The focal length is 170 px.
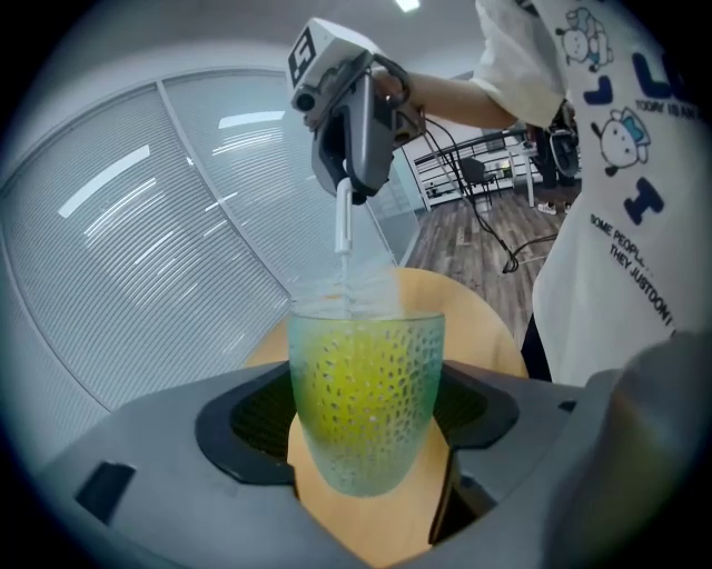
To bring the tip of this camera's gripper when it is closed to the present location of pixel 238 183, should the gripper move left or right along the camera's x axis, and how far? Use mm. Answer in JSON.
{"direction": "left", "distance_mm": 648}

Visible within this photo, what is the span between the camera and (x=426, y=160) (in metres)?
2.75

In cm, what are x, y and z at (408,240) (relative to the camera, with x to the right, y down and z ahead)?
(68.8, -57.6, 224.2)

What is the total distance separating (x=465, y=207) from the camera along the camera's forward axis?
8.143ft

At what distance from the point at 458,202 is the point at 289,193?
311.6cm

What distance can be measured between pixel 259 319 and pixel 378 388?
0.91 meters

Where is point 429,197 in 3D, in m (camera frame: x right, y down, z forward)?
(1.475, -1.774, 3.136)

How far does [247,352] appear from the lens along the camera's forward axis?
2.342 feet

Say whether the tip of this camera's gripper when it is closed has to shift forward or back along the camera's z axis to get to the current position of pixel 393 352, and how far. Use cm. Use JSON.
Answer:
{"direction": "back", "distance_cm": 4.8}

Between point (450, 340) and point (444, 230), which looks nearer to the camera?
point (450, 340)

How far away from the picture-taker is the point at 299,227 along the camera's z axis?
39.08 inches

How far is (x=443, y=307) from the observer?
1.337 ft

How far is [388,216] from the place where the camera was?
1.86 m

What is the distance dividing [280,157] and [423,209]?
2.93 meters

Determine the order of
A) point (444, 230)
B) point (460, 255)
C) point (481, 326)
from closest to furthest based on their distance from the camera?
1. point (481, 326)
2. point (460, 255)
3. point (444, 230)

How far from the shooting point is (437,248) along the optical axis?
78.77 inches

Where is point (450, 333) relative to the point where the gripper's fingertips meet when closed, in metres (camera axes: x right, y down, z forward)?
(0.197, 0.065, 0.233)

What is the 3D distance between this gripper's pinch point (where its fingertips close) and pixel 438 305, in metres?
0.37

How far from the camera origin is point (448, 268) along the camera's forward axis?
162.6cm

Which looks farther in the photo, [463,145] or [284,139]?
[463,145]

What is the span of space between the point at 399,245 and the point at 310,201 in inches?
50.02

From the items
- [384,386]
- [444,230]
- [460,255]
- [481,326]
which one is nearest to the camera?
[384,386]

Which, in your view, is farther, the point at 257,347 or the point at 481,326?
the point at 257,347

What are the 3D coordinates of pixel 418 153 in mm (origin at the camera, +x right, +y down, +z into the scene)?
(1149, -2482, 2677)

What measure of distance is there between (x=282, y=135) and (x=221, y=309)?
1165 mm

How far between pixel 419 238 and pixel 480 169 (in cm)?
140.1

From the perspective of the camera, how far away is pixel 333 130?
116 millimetres
